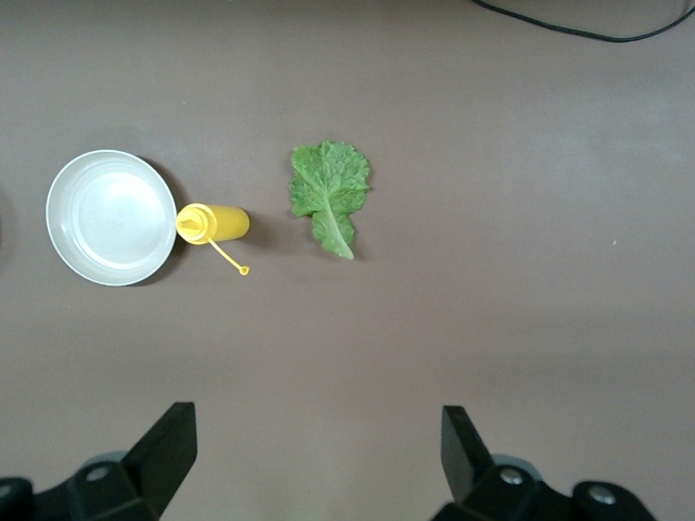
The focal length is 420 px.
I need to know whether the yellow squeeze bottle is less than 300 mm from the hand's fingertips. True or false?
False.
